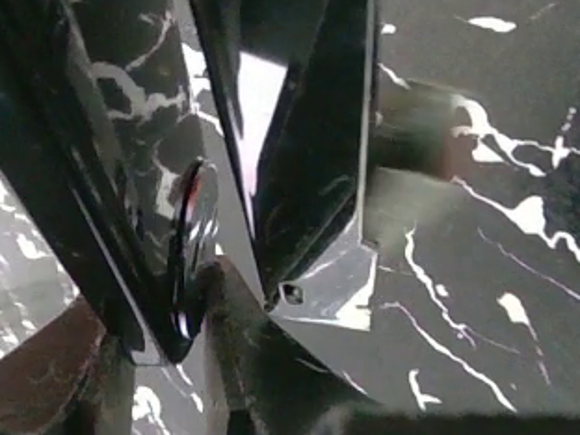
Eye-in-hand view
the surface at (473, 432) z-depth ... 36 millimetres
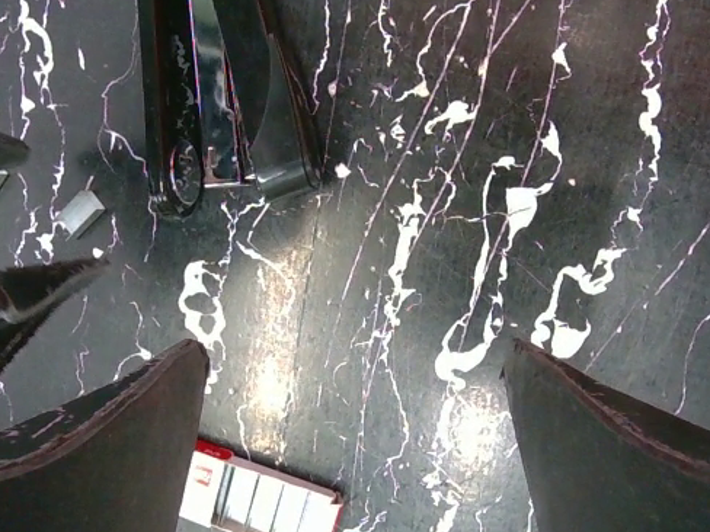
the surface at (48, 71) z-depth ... 288 millimetres
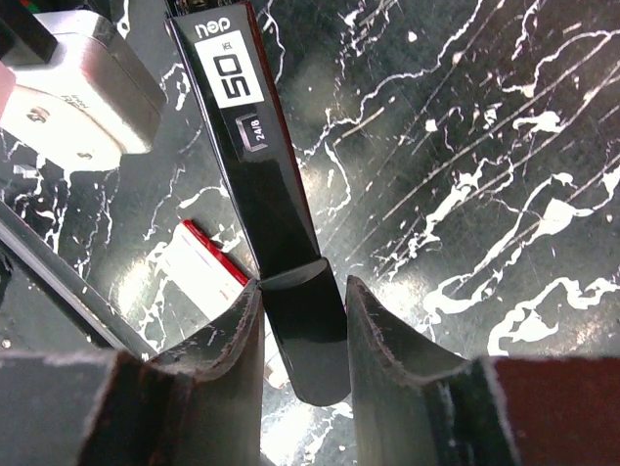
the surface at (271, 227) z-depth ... 127 millimetres
